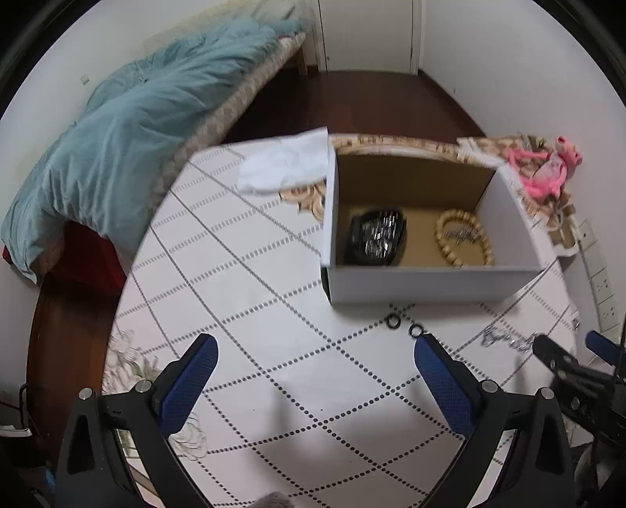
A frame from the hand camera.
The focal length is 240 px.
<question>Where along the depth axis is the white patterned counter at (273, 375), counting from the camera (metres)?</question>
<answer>about 0.183 metres</answer>
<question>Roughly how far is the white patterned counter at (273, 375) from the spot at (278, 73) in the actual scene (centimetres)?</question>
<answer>about 242.7 centimetres</answer>
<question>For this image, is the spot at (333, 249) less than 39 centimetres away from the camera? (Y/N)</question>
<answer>Y</answer>
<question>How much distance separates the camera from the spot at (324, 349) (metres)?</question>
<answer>about 0.190 metres</answer>
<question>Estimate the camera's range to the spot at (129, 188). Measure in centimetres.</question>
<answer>about 24.9 centimetres</answer>
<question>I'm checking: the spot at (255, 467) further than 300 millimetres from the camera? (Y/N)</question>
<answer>N</answer>
